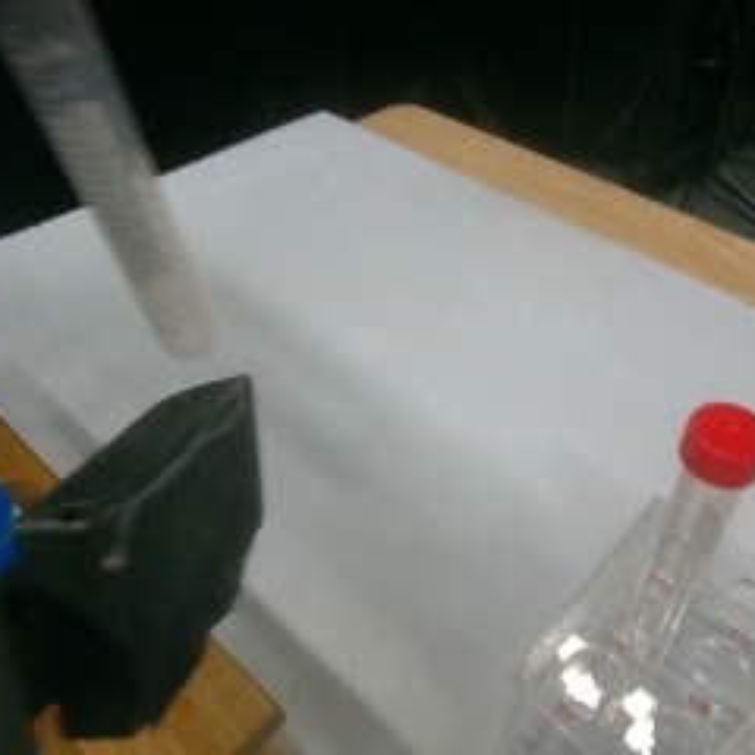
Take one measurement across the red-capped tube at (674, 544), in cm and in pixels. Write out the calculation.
Physical span ≈ 7.2 cm
Opposite edges: (627, 640), (744, 406)
Span in pixels = √((744 - 627)² + (640 - 406)²) = 262 px
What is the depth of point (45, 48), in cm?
12.8
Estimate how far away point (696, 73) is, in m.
1.554
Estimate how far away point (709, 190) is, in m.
1.773
